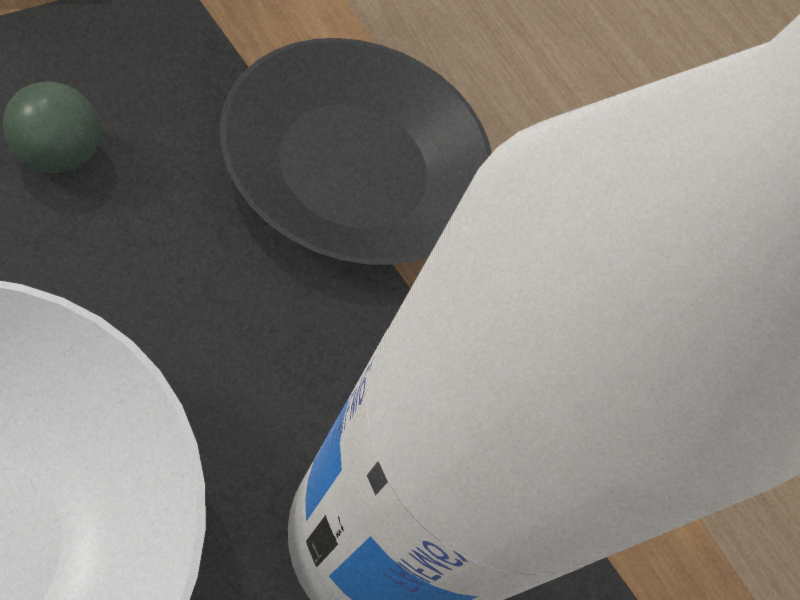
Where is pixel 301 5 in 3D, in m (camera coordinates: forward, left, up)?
(0.505, 0.060, 0.180)

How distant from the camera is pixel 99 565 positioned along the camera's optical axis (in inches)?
12.66

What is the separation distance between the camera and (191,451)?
1.004 feet

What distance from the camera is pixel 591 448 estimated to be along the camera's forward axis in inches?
5.66

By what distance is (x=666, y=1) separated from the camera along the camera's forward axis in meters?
1.70

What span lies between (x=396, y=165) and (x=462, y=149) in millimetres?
38

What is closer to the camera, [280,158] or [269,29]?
[280,158]

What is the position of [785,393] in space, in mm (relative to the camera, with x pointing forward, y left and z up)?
(135, -63, -15)

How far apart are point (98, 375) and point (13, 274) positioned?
8.4 centimetres

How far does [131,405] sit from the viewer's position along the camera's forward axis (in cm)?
32.7

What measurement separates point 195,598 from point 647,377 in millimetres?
258

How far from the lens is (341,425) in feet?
0.85

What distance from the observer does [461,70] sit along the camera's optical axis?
145.6 centimetres

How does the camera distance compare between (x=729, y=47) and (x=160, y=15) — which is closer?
(x=160, y=15)

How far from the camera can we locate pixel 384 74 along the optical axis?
1.548 ft

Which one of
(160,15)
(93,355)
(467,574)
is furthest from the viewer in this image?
(160,15)

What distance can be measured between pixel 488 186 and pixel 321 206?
0.917ft
